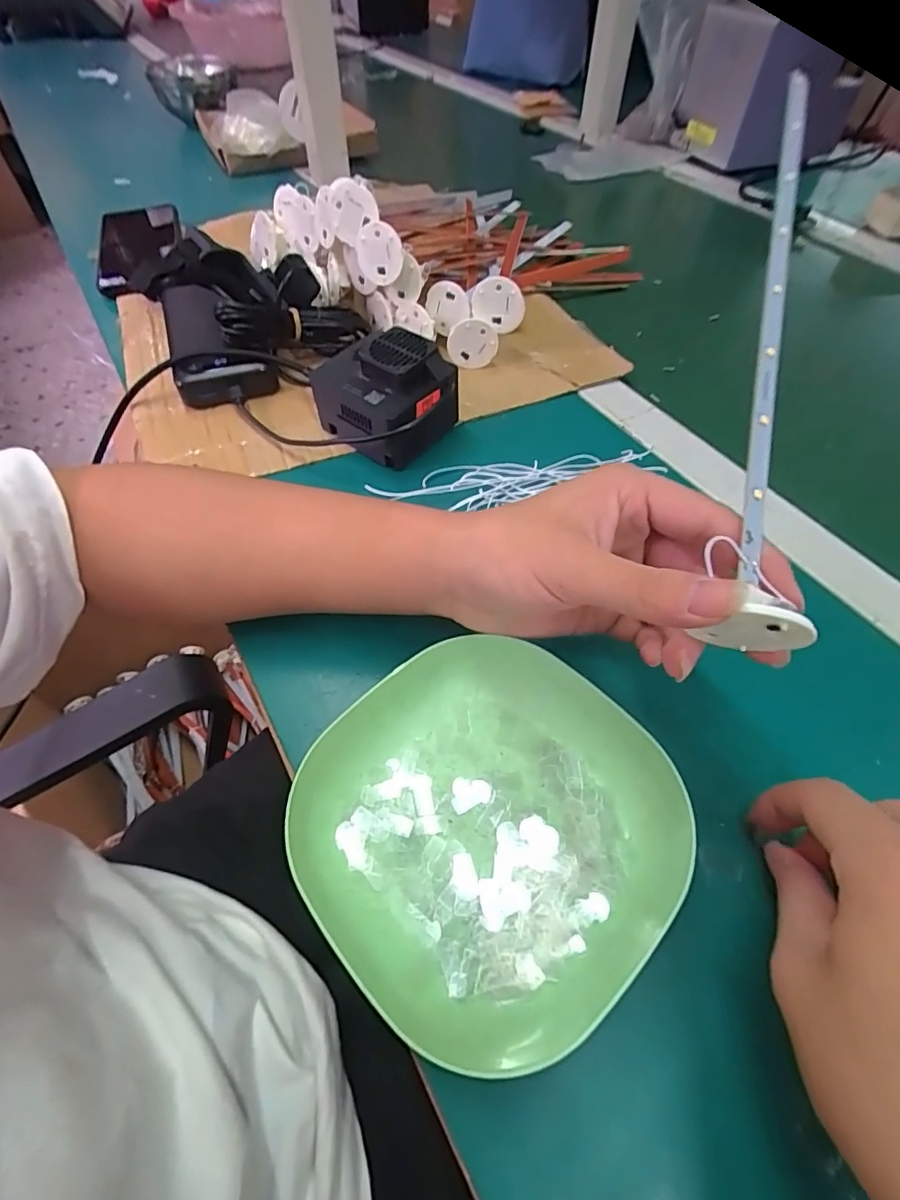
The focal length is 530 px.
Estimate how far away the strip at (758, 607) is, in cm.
21.5
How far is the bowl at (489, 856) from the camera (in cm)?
21.7
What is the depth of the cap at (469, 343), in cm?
41.4
